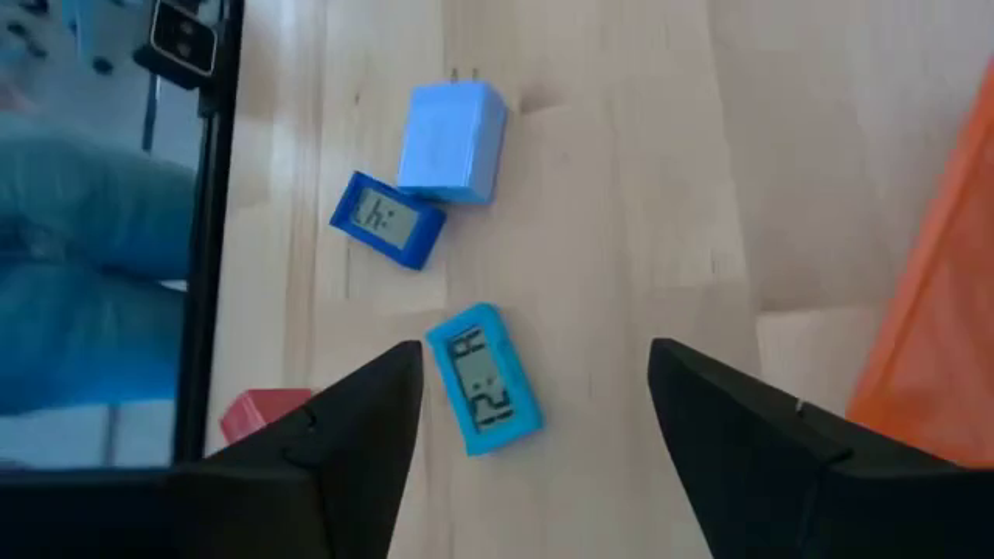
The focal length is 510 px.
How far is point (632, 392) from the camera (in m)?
0.212
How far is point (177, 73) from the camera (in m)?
0.367
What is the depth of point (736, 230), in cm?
20.7
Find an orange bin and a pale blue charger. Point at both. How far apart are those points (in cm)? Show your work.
Orange bin: pixel (923, 401), depth ≈ 17.0 cm
Pale blue charger: pixel (457, 117), depth ≈ 24.8 cm
Offset across the image ≈ 20.4 cm
Depth offset = 24.8 - 17.0 = 7.8 cm
Total distance = √(offset across the image² + depth offset²) = √(20.4² + 7.8²) = 21.8 cm
